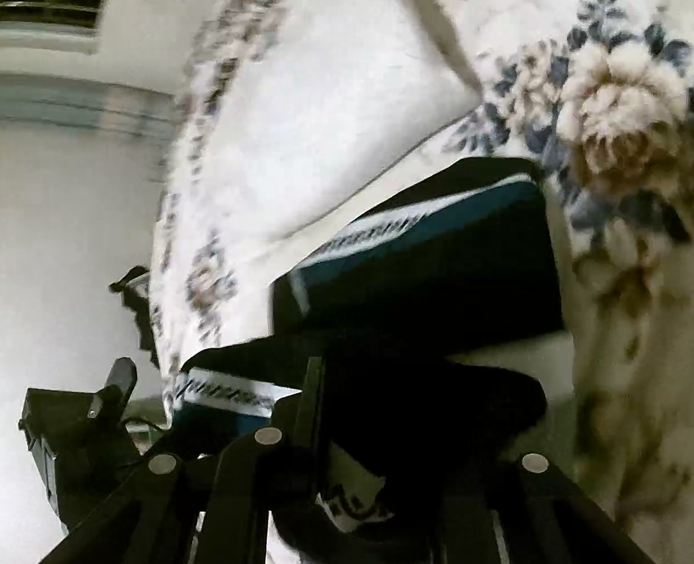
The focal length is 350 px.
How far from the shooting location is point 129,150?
2.01 meters

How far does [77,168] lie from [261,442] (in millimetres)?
2559

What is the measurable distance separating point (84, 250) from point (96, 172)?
1.829 ft

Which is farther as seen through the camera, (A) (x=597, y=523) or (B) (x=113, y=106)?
(B) (x=113, y=106)

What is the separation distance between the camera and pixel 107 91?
1.61m

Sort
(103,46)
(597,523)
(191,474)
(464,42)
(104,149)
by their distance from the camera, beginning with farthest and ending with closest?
1. (104,149)
2. (103,46)
3. (464,42)
4. (191,474)
5. (597,523)

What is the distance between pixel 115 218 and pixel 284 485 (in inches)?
94.53

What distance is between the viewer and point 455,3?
22.7 cm

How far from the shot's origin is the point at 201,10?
1311mm

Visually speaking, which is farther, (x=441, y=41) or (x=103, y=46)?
(x=103, y=46)

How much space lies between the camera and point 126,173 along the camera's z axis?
1972 mm

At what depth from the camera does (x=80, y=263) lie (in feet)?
5.47

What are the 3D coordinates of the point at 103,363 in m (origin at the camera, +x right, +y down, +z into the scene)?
(-1.427, 0.479, 1.627)

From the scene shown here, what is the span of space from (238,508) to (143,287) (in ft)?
6.40

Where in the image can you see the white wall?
(10,236)

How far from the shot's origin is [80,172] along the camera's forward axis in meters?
1.74

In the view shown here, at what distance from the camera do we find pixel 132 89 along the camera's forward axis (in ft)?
5.72

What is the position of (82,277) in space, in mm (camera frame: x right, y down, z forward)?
(-1606, -27, 1661)
